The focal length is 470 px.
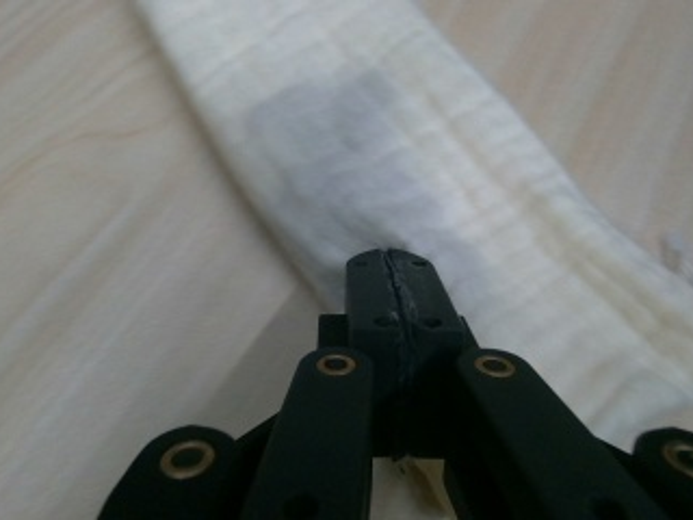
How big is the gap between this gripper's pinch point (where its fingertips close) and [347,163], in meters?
0.03

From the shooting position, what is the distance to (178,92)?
13.8 centimetres

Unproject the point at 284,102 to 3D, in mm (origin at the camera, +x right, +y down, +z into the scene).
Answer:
(-16, -41, 123)

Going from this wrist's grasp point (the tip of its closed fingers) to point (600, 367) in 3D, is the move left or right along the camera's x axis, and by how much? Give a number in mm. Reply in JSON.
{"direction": "right", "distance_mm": 44}

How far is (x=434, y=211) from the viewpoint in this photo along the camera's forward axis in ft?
0.37

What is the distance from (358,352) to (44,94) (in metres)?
0.12

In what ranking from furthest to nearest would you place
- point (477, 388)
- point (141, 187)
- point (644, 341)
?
point (141, 187) → point (644, 341) → point (477, 388)

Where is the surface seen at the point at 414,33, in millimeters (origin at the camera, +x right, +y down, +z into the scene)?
(20, -67, 139)

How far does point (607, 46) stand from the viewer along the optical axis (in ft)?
0.51

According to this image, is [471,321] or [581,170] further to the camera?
[581,170]

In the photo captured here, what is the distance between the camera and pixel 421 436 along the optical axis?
0.08m

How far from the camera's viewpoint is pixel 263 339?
0.12m

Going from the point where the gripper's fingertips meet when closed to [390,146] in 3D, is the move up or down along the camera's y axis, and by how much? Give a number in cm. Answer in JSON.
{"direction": "up", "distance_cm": 3.6}

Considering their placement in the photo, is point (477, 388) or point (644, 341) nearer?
point (477, 388)

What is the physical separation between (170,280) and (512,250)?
0.08 metres

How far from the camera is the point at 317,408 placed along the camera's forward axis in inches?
2.48

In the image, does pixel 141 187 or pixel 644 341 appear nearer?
pixel 644 341

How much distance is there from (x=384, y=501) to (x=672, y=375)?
0.220 ft

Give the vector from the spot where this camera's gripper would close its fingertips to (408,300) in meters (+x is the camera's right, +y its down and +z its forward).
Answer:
(0.002, 0.000, -0.027)

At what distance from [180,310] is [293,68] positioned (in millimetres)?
71

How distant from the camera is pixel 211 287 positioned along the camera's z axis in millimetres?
118

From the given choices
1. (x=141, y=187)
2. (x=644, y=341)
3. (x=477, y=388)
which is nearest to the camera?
(x=477, y=388)

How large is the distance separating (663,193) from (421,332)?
10.6cm

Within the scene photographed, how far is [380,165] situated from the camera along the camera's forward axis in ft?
0.38

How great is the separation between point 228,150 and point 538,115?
94mm

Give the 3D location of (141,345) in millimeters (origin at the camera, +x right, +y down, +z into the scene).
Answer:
(-49, 21, 112)

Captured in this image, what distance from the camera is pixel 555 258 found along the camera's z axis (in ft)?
0.36
